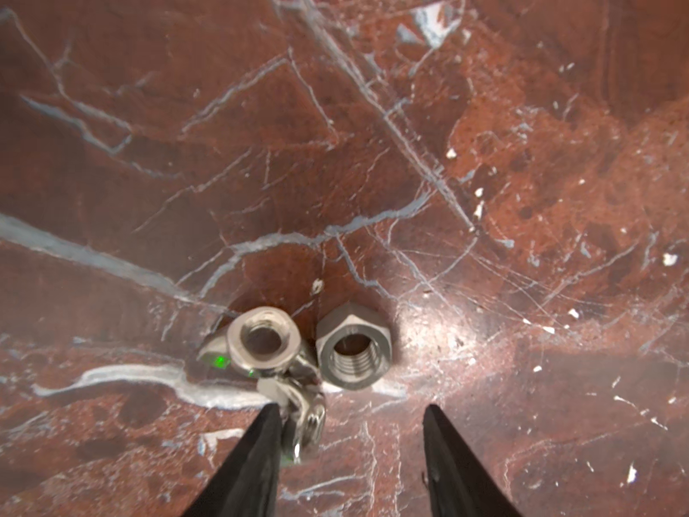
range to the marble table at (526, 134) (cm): 9.0
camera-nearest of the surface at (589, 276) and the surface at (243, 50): surface at (243, 50)
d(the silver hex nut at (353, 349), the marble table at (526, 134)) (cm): 8.8
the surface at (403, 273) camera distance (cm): 10.0
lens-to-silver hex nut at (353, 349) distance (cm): 10.5
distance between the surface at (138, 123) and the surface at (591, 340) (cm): 17.6
